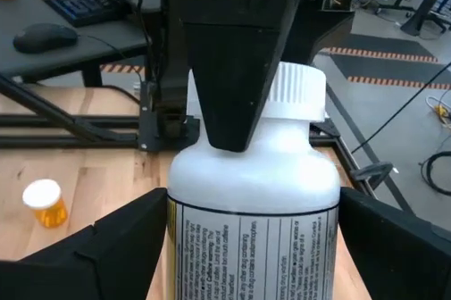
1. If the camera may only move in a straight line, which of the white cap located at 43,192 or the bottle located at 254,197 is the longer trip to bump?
the white cap
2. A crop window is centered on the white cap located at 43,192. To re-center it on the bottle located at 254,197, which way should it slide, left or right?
right
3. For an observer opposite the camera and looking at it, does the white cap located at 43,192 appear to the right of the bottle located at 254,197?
yes
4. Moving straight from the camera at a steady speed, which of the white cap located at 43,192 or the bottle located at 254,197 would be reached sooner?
the bottle
